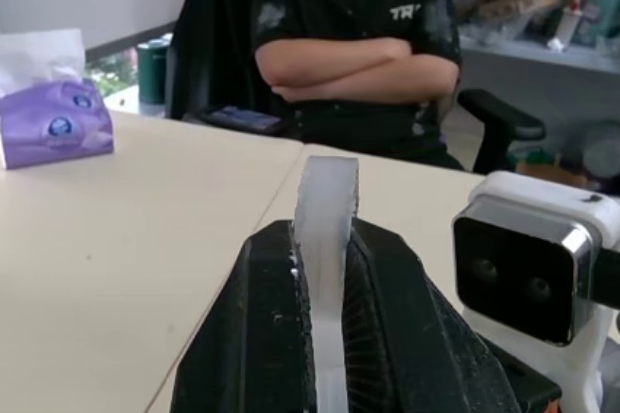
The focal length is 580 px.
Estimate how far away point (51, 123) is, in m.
0.599
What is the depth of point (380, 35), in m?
1.104
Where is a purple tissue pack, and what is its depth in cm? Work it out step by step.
Pixel: (57, 120)
Opposite edges: (44, 84), (57, 160)
Size in the image = √((57 − 44)² + (160 − 84)²) = 77 px
Actual size ≈ 8.2 cm
Distance from the camera = focal length × actual size ÷ size in the image = 580 × 8.2 ÷ 77 = 61.8 cm
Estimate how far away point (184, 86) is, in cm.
129.3
